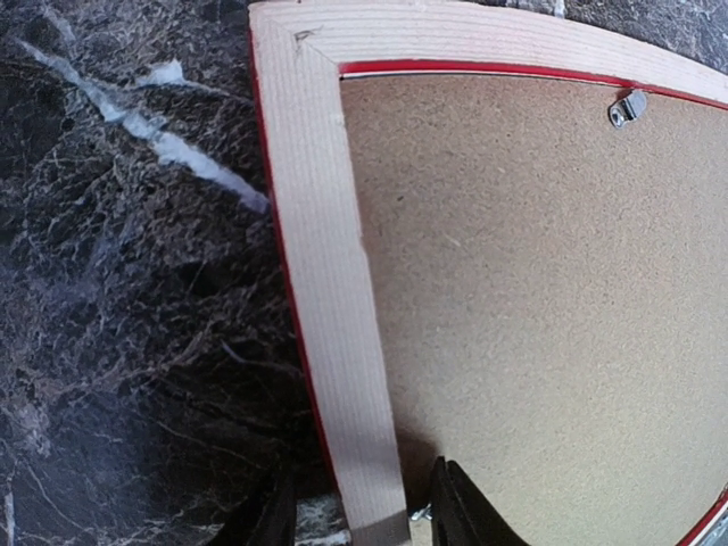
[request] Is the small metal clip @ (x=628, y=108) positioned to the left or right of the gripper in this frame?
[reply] right
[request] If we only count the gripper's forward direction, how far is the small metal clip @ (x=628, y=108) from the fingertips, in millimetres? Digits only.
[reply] 53
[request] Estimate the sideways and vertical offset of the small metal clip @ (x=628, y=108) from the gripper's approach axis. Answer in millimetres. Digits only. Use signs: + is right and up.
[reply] (90, 97)
